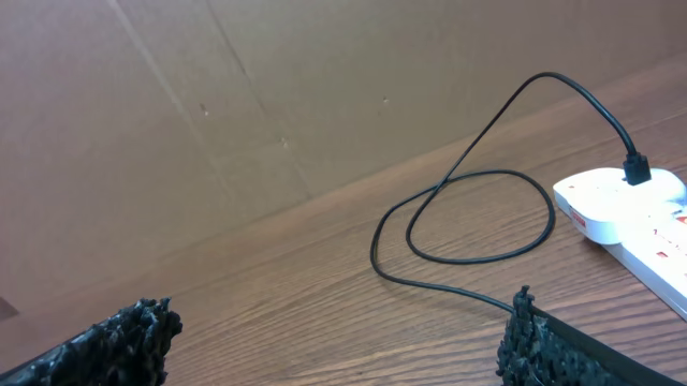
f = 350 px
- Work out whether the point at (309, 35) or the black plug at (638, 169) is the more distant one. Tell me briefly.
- The point at (309, 35) is the more distant one.
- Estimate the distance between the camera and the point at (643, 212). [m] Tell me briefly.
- The depth is 0.248m.
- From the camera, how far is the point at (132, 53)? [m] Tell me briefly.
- Somewhere near 0.572m.
